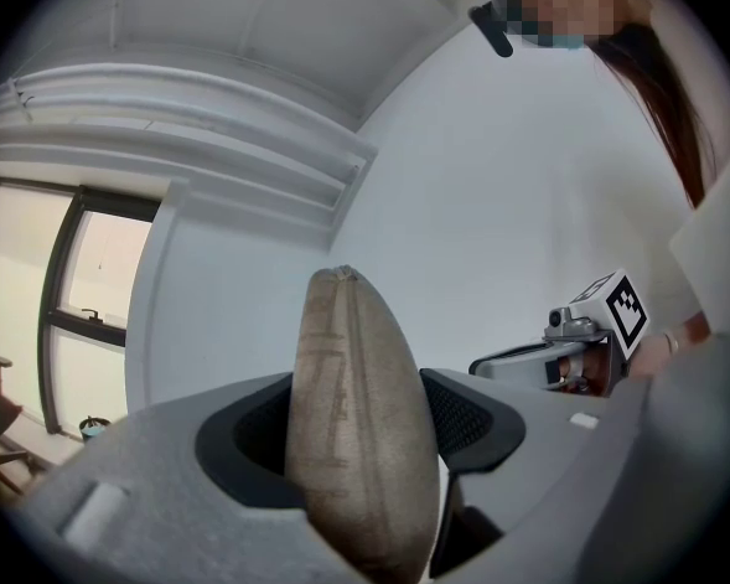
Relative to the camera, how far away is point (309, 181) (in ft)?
3.55

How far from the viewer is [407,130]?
27.52 inches

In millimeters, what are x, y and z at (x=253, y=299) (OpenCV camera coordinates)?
(-584, 44, 898)

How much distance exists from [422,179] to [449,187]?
0.469ft

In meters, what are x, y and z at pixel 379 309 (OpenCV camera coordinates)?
(0.007, 0.009, 0.094)

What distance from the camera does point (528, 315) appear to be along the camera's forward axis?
0.31 m

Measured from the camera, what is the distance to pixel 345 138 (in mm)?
785

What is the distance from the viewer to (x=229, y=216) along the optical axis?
853mm

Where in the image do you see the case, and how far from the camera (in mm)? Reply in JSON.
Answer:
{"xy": [358, 425], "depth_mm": 58}

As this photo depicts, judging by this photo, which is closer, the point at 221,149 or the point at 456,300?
the point at 456,300

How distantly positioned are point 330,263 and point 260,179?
70.0cm

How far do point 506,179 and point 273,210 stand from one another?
1.15m

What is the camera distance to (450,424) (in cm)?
6.4

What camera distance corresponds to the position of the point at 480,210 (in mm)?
420

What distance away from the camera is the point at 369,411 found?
0.06 metres

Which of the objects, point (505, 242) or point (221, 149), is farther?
point (221, 149)

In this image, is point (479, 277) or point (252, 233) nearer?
point (479, 277)

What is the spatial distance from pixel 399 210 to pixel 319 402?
0.74 m
